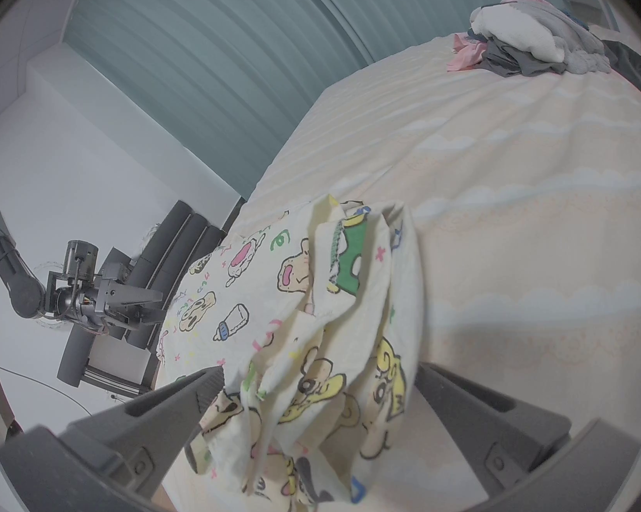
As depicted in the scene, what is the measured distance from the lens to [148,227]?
1316mm

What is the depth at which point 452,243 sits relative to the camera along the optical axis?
0.108 metres

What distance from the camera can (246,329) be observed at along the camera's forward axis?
12.1cm

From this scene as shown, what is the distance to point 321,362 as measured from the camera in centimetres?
9.2

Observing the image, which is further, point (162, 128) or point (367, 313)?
point (162, 128)

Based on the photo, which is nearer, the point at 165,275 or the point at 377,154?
the point at 377,154

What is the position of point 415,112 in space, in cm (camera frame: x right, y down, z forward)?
(13.0, -19.7, 22.9)

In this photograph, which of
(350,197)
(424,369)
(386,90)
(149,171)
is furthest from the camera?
(149,171)

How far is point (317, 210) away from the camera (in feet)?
0.405

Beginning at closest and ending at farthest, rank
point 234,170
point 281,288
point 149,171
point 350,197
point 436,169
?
point 281,288
point 436,169
point 350,197
point 149,171
point 234,170

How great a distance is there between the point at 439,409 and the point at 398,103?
392 millimetres

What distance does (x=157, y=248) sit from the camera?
128.5 centimetres

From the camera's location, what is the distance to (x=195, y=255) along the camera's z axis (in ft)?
5.037

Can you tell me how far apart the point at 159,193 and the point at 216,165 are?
605mm

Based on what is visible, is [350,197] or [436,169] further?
[350,197]

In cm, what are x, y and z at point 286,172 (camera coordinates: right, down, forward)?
(-6.9, -17.1, 39.0)

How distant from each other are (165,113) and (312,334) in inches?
84.68

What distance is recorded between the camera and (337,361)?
0.089m

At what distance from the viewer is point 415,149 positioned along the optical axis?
18.0 cm

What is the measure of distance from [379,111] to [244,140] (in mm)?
1618

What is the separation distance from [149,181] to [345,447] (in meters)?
2.005

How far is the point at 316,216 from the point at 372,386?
9.8 centimetres

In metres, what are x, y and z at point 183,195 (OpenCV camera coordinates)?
(-1.200, -0.550, 1.518)
